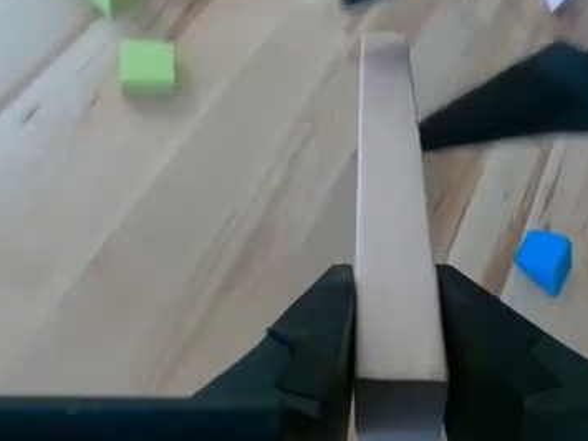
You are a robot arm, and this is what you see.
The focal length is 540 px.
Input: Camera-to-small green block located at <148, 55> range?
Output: 12.6 inches, roughly.
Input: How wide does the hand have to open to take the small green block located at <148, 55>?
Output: Around 1.2 inches, I'd say.
